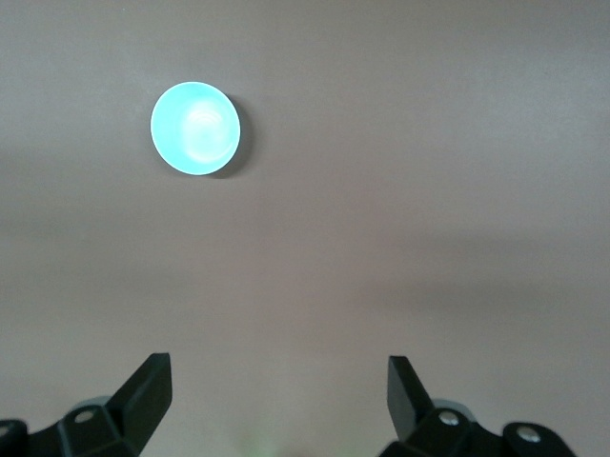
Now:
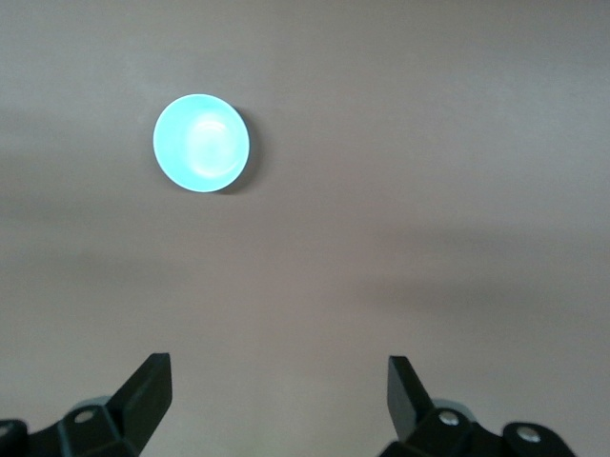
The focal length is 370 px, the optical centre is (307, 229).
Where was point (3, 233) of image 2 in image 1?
[9, 221]
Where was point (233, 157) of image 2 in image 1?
[226, 142]
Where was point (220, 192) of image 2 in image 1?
[214, 176]
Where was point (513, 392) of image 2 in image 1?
[500, 365]
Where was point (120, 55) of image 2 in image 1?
[117, 48]
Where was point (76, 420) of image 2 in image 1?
on the gripper
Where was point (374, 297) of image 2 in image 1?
[363, 275]
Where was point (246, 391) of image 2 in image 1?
[243, 369]
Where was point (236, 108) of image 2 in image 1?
[228, 95]
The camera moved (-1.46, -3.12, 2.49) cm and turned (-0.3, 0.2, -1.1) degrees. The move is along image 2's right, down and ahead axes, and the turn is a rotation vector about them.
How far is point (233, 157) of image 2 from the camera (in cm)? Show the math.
Same point in image 1: (226, 142)
Lens distortion: small
With the camera's turn undone = (226, 142) rotated by (0.3, -0.2, 1.1) degrees = (226, 138)
Parallax in y = 138 - 157 = -19 px
Pixels from centre = 138 - 229 = -91 px
Depth = (focal length * move down - pixels from centre * move ahead) / parallax = (370 * (-3.12) - (-91) * 2.49) / (-19) = (-1154.4 - (-226.59)) / (-19) = -927.81 / (-19) = 48.8 cm
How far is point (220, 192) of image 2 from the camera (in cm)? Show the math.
Same point in image 1: (214, 176)
Lens distortion: small
With the camera's turn undone = (214, 176) rotated by (0.3, -0.2, 1.1) degrees = (214, 172)
Parallax in y = 172 - 192 = -20 px
Pixels from centre = 172 - 229 = -57 px
Depth = (focal length * move down - pixels from centre * move ahead) / parallax = (370 * (-3.12) - (-57) * 2.49) / (-20) = (-1154.4 - (-141.93)) / (-20) = -1012.47 / (-20) = 50.6 cm
